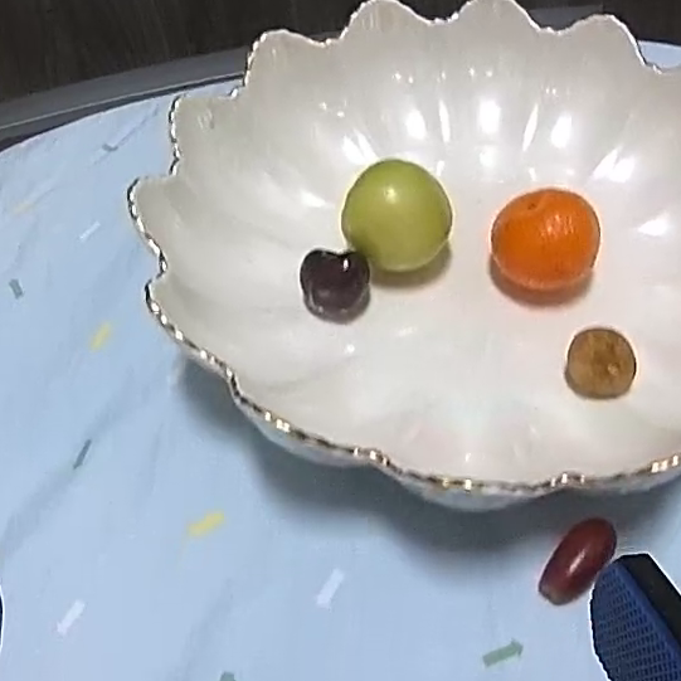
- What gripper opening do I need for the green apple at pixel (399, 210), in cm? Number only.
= 4.6
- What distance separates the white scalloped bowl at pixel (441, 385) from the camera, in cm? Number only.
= 30.9
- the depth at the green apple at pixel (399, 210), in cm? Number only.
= 31.6
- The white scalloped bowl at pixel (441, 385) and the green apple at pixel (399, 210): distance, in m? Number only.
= 0.074
